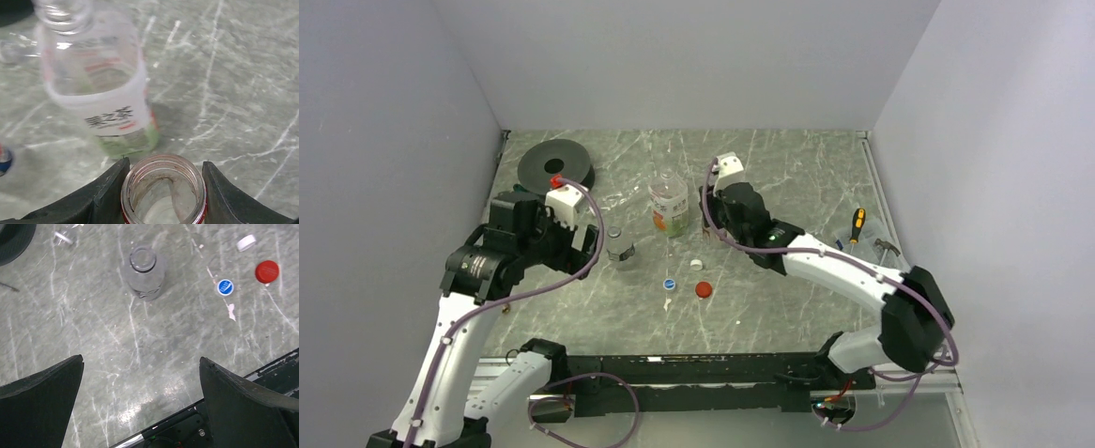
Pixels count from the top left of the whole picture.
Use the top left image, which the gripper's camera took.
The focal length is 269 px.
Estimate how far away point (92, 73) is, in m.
0.18
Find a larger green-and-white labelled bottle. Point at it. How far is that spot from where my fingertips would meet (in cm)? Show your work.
Where the fingertips would meet: pixel (166, 167), depth ≈ 14.9 cm
Larger green-and-white labelled bottle: pixel (102, 90), depth ≈ 18.7 cm
Forward = object depth - fingertip depth = 18.7 - 14.9 = 3.8 cm
Right of the fingertips ≈ -4.6 cm
Down from the fingertips ≈ -4.8 cm
Distance = √(forward² + right² + down²) = √(3.8² + (-4.6)² + (-4.8)²) = 7.7 cm
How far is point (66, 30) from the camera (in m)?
0.16
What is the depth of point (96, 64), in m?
0.18
